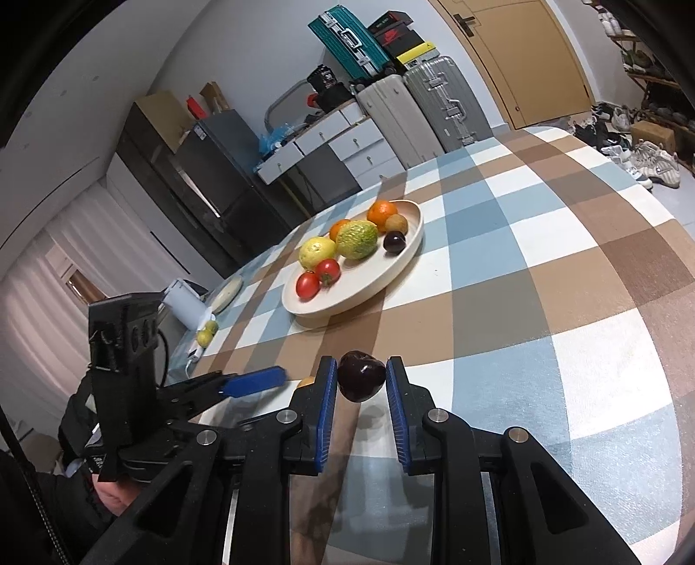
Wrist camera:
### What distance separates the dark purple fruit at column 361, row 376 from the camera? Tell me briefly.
12.0 centimetres, roughly.

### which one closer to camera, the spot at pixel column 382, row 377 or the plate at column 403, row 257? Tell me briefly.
The spot at pixel column 382, row 377.

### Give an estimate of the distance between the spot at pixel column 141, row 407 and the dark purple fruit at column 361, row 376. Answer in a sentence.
The distance is about 13.9 centimetres.

